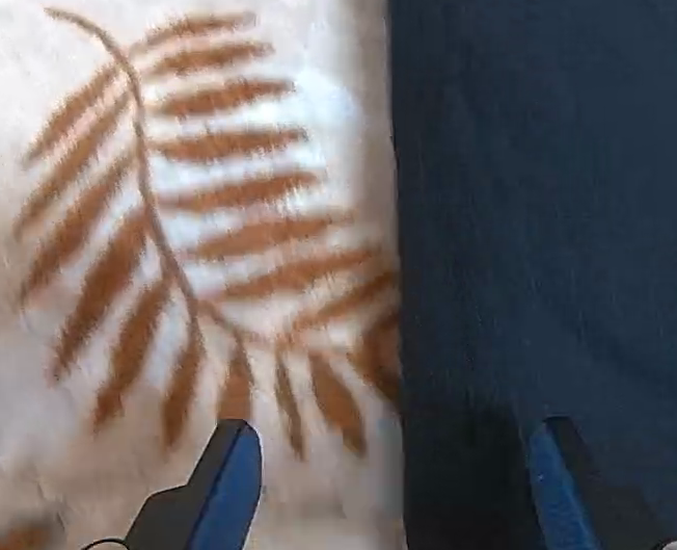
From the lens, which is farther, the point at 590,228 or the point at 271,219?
the point at 271,219

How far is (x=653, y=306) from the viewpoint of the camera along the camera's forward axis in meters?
0.131

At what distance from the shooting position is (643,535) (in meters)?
0.077

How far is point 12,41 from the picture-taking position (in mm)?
187

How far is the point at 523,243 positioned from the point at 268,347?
69mm

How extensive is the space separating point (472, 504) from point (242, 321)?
0.076 m

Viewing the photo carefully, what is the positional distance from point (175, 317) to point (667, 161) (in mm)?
129

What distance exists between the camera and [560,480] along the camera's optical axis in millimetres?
92

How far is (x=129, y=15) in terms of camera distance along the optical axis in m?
0.199

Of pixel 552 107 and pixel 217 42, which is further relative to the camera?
pixel 217 42

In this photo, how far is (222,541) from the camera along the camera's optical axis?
92 millimetres

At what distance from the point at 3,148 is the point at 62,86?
0.027m

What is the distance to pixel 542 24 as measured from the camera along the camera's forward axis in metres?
0.146

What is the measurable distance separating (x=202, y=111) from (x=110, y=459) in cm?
10.3

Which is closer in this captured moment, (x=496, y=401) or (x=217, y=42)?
(x=496, y=401)

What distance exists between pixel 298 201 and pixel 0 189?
0.288ft

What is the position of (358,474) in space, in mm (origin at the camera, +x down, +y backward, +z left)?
(48, -150, -4)

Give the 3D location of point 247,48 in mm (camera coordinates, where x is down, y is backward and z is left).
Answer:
(-73, -199, 30)

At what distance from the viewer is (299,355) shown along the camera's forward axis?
16.2cm

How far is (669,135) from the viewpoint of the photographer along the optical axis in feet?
0.467

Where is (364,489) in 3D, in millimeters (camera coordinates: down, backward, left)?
(51, -149, -6)
